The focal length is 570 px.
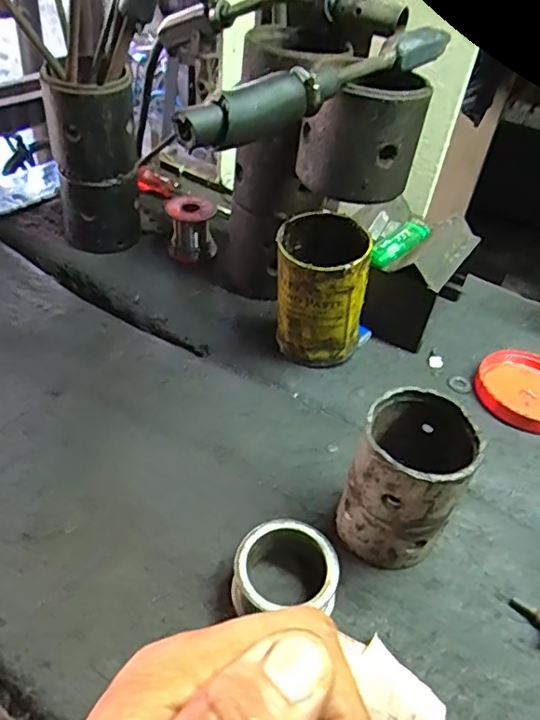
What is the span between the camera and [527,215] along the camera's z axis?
2499mm

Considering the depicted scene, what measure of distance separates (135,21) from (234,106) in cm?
27.2

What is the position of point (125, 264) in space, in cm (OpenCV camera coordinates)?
(-15.6, -10.3, 61.4)

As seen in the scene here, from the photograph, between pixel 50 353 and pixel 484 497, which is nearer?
pixel 484 497

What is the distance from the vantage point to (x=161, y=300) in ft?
1.894

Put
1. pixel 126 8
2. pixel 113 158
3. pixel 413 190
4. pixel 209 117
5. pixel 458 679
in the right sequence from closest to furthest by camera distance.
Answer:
pixel 209 117 → pixel 458 679 → pixel 126 8 → pixel 113 158 → pixel 413 190

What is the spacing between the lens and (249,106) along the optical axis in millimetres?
310

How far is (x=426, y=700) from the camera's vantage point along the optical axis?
0.319 metres

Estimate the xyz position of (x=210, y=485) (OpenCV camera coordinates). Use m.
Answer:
(-0.043, 0.092, 0.419)

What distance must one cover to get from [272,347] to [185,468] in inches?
5.93

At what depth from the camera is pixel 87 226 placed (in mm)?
601

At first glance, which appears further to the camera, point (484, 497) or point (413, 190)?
point (413, 190)

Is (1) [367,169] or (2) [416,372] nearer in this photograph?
(1) [367,169]

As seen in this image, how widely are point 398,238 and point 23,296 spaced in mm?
367

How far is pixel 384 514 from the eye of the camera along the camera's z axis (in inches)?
13.34

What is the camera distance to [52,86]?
0.510 meters

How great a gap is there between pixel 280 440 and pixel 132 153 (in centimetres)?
33.0

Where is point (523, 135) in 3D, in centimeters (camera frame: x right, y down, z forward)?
(114.2, -101.2, 256.9)

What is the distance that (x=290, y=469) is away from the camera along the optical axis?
1.413 ft

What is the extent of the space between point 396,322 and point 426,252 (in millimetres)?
69

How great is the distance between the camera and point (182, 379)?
50.2 centimetres

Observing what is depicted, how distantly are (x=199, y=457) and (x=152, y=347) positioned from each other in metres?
0.135

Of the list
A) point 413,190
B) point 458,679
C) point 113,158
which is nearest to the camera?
point 458,679
